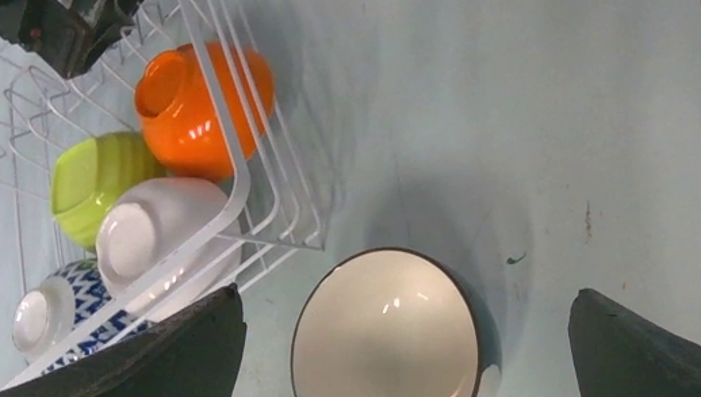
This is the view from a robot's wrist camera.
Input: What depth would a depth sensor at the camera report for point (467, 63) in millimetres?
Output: It's roughly 393 mm from the lens.
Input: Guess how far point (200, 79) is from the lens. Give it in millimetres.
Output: About 426 mm from the camera.
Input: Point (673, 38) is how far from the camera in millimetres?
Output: About 317 mm from the camera.
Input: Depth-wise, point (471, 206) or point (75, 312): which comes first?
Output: Going with point (471, 206).
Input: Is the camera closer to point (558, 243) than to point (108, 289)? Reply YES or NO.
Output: YES.
